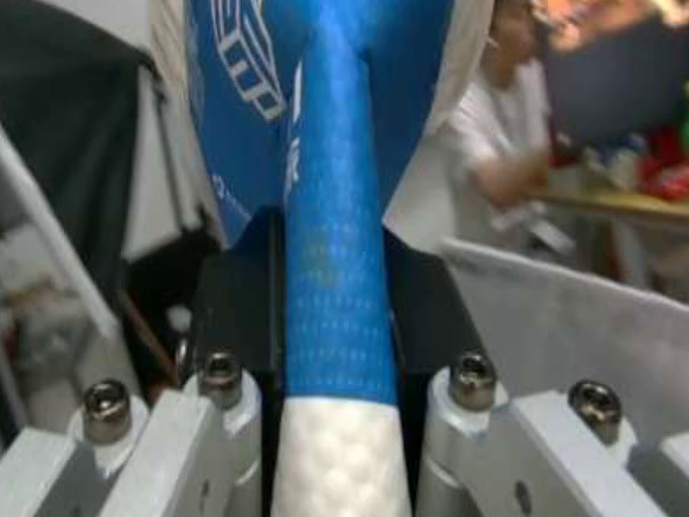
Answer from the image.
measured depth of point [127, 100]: 1200 millimetres
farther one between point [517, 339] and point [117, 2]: point [117, 2]
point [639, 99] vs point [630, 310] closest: point [630, 310]
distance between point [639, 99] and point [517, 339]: 926 millimetres
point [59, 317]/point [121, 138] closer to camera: point [121, 138]
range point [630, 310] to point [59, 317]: 1917 millimetres
